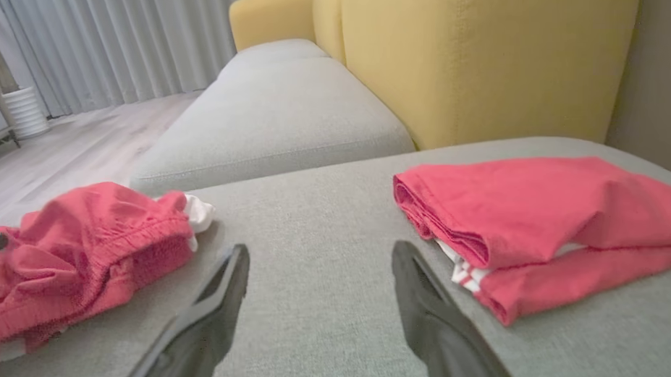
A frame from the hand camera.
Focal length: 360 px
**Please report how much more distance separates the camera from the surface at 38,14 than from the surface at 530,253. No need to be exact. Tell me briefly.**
2951 millimetres farther.

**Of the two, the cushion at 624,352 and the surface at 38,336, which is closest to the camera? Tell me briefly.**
The cushion at 624,352 is nearer the lens.

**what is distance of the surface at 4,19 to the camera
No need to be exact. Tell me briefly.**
Roughly 3016 millimetres.

